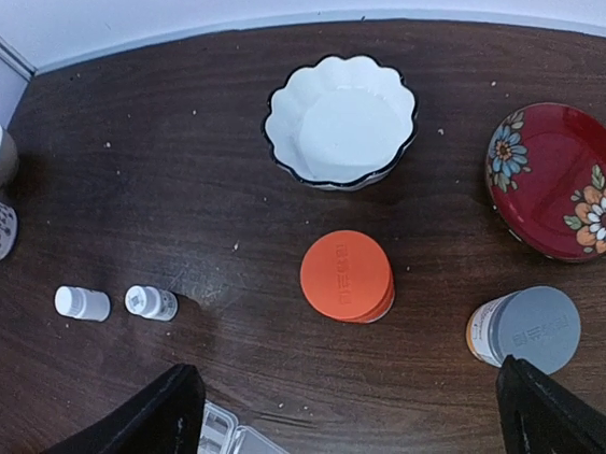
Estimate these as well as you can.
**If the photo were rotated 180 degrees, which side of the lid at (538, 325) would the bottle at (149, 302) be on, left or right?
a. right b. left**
a.

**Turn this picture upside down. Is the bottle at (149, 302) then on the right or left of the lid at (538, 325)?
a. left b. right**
b.

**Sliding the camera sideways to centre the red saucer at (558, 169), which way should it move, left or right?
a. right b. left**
a.

